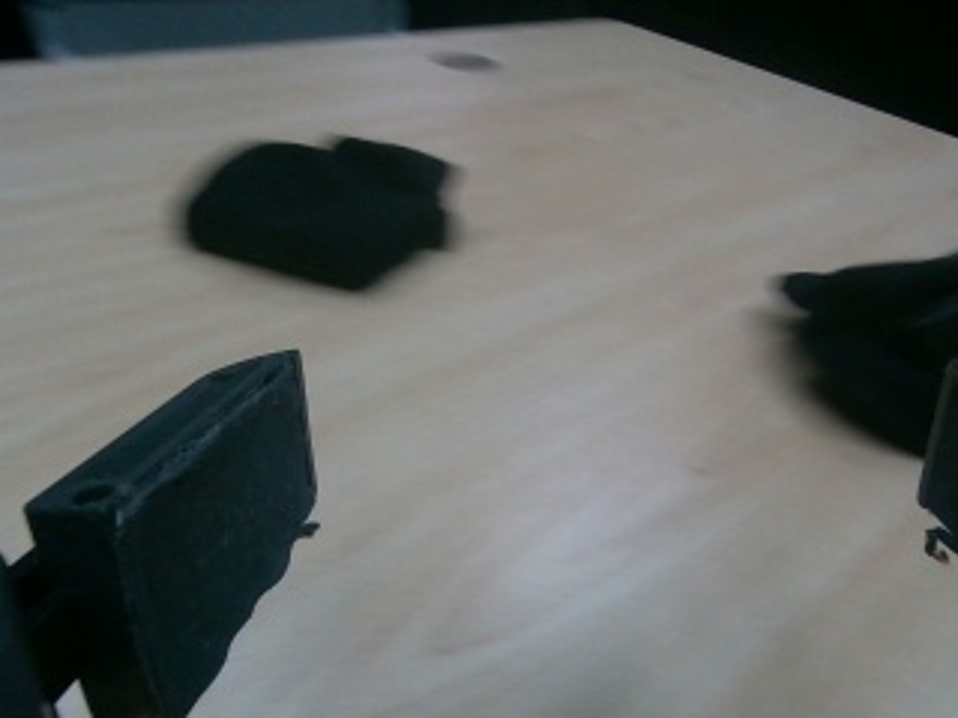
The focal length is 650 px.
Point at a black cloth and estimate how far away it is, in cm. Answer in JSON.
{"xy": [315, 213], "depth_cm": 24.2}
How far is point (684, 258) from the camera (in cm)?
29.6
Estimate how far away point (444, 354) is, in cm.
22.5
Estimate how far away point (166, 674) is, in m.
0.060
